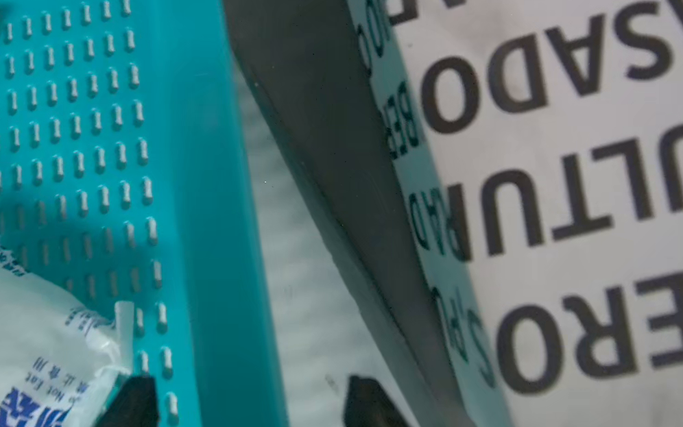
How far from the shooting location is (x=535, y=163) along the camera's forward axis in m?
0.109

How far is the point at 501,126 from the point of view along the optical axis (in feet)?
0.356

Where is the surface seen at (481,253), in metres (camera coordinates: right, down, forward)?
(0.028, 0.007, 0.108)

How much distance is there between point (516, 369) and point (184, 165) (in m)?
0.077

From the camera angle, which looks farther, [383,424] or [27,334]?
[27,334]

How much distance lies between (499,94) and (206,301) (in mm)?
75

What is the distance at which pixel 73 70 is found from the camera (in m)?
0.166

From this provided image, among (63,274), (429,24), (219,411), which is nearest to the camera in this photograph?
(219,411)

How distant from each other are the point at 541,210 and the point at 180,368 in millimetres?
130

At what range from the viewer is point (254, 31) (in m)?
0.145

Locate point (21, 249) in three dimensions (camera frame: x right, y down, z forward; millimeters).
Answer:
(-125, 14, 163)

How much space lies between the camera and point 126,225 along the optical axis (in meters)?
0.167

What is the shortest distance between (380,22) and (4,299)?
0.470 ft

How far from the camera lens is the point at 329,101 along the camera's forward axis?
0.143 meters

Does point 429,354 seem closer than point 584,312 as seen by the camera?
No

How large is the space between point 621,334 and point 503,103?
48 mm

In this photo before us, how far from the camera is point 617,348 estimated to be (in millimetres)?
110

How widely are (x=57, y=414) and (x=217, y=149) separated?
0.119 metres

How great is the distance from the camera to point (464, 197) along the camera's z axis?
10.8cm

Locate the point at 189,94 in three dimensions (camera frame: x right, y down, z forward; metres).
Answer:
(-0.026, -0.019, 0.076)

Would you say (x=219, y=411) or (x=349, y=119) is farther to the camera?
(x=349, y=119)

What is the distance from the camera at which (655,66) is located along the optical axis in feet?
0.362

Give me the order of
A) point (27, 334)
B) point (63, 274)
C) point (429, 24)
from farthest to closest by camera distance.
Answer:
point (63, 274), point (27, 334), point (429, 24)
